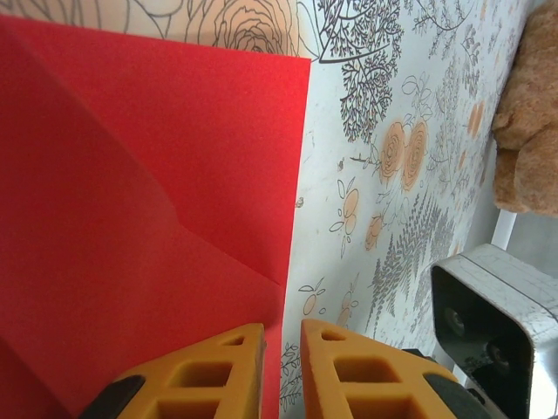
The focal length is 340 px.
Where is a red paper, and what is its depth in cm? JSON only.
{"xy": [150, 152], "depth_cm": 5.8}
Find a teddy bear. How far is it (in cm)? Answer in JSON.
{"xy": [526, 118], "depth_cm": 43.2}
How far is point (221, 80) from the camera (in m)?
0.064
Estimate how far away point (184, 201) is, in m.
0.067
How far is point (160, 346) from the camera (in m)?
0.070
